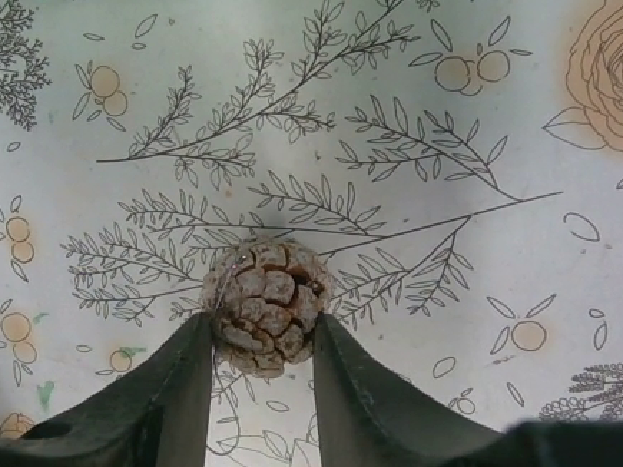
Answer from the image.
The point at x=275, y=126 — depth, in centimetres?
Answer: 16.8 centimetres
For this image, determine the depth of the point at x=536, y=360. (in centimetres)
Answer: 16.6 centimetres
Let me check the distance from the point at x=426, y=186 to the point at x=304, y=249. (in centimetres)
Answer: 3.9 centimetres
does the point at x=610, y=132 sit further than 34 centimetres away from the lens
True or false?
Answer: false
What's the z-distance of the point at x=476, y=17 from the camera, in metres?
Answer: 0.155 metres
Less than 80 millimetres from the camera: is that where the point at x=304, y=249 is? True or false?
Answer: false
